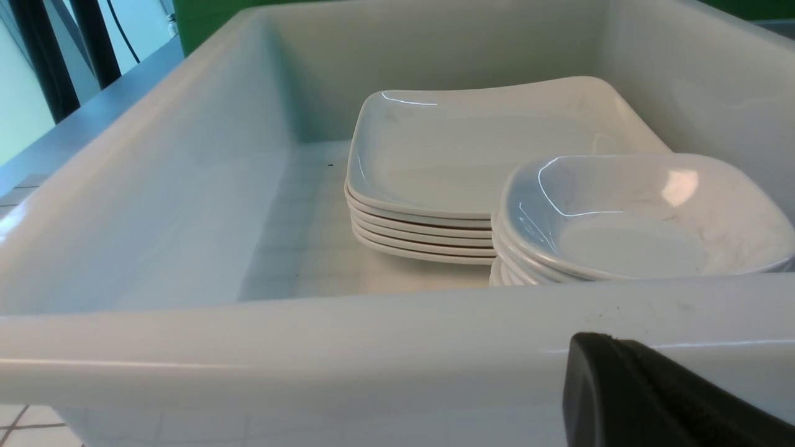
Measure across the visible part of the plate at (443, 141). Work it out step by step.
Real size: about 23.4 cm
Edge pixels: (348, 161), (659, 138)
Apparent size = sqrt((659 - 348)^2 + (161 - 138)^2) = 312 px
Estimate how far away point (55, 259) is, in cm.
22.9
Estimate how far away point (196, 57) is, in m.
0.430
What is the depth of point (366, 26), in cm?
56.3
